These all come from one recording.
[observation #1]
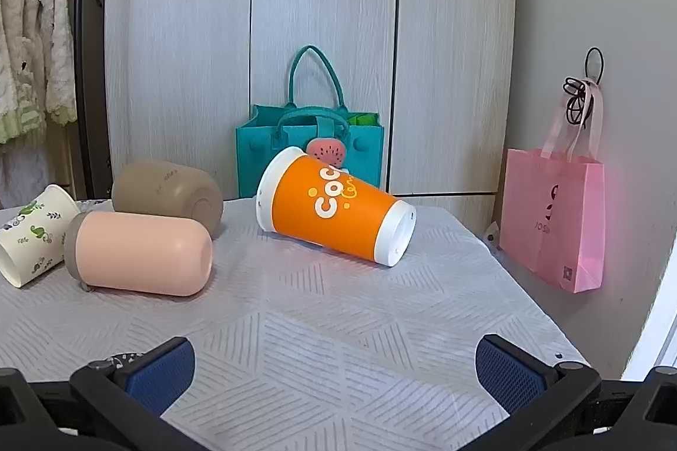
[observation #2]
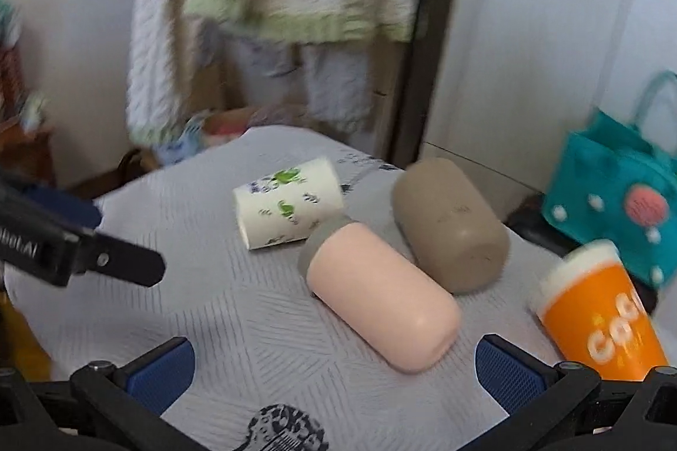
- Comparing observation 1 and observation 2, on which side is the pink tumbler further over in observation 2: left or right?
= right
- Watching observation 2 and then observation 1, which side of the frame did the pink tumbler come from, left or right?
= right
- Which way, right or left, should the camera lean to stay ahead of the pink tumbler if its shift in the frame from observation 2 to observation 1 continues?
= left
